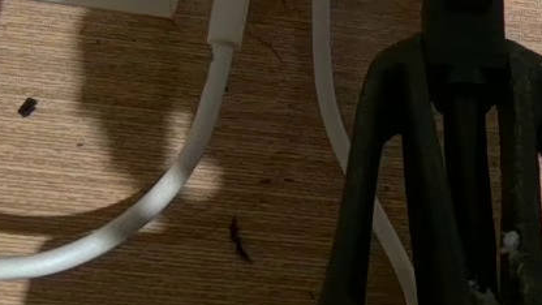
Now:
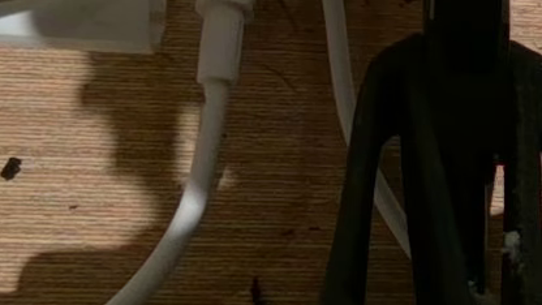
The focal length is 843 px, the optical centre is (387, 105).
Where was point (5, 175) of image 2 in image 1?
[22, 112]
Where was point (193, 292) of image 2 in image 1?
[181, 226]
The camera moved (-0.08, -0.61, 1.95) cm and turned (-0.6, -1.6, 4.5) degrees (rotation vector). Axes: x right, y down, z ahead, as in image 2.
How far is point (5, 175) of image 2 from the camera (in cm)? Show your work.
Same point in image 1: (22, 112)
Lens distortion: small
With the camera's turn undone = (22, 112) rotated by (0.6, 1.6, -4.5) degrees = (51, 131)
Parallax in x = 51 - 5 = 46 px
Pixels from centre = 51 - 387 = -336 px
Depth = (focal length * move right - pixels from centre * move ahead) / parallax = (843 * (-0.08) - (-336) * 1.95) / 46 = (-67.44 - (-655.2)) / 46 = 587.76 / 46 = 12.8 cm
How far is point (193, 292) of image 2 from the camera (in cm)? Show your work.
Same point in image 1: (181, 226)
Lens distortion: small
With the camera's turn undone = (181, 226) rotated by (0.6, 1.6, -4.5) degrees = (216, 231)
Parallax in y = 231 - 292 = -61 px
Pixels from centre = 231 - 105 = 126 px
Depth = (focal length * move down - pixels from centre * move ahead) / parallax = (843 * (-0.61) - 126 * 1.95) / (-61) = (-514.23 - 245.7) / (-61) = -759.93 / (-61) = 12.5 cm
